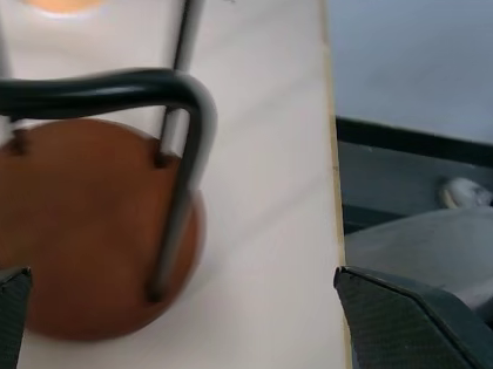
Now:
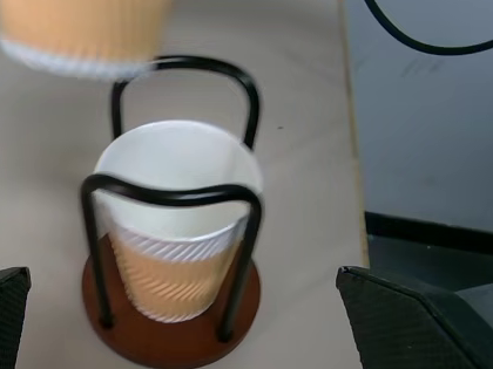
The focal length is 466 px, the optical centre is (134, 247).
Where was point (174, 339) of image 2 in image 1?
[91, 301]
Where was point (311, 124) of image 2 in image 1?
out of view
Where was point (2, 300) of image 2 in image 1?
on the gripper
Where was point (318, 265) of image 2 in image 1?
[278, 189]
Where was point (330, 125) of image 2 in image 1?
out of view
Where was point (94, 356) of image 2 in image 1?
out of view
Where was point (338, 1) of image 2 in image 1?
out of view
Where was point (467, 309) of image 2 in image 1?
on the gripper
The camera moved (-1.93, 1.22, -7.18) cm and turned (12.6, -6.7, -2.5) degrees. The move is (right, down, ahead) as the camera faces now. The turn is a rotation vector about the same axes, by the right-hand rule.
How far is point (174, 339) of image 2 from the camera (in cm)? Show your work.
Match in image 1: (91, 301)
Lens distortion: small
With the camera's turn undone = (91, 301) rotated by (-12.6, 6.7, 2.5) degrees = (140, 408)
Disparity in y = 408 - 339 = 69 px
Pixels from centre = 408 - 247 = 161 px
Depth = (focal length · move down - pixels from centre · move ahead) / disparity = (466 · 1.22 - 161 · (-7.18)) / 69 = (568.52 - (-1155.98)) / 69 = 1724.5 / 69 = 25.0 cm
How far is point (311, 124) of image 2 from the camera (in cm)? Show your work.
Match in image 1: out of view, so can't triangulate
Estimated depth ≈ 35.1 cm
